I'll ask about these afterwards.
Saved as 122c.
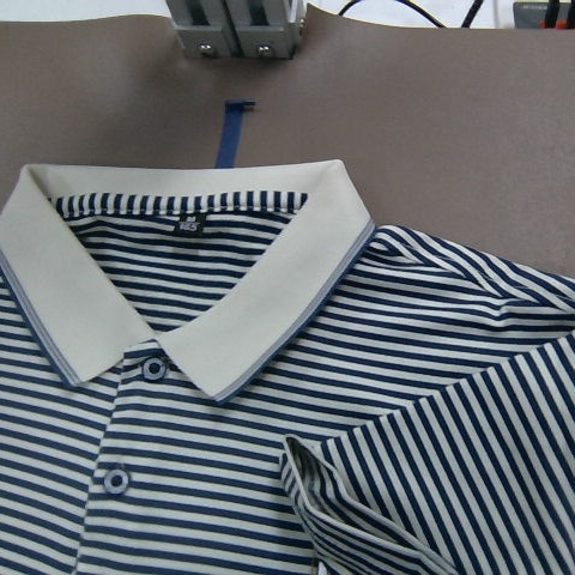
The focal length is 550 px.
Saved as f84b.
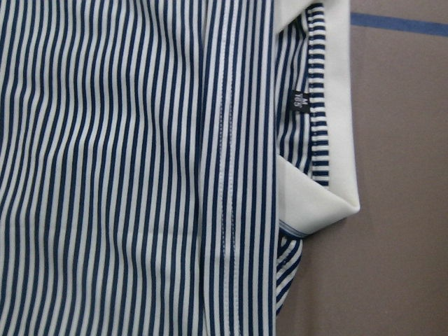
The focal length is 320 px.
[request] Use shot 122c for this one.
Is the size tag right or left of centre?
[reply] Left.
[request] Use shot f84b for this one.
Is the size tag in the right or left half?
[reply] Right.
